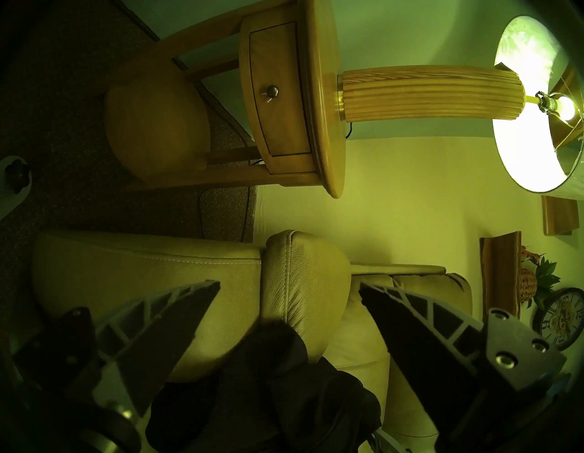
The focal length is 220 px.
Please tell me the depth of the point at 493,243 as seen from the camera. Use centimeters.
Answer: 100.3 centimeters
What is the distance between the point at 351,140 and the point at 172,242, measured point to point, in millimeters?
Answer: 1365 millimeters
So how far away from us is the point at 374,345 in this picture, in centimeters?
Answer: 62.2 centimeters
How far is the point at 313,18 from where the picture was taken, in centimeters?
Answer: 25.9 centimeters
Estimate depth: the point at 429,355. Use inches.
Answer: 2.6 inches
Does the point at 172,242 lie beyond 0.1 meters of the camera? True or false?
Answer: true
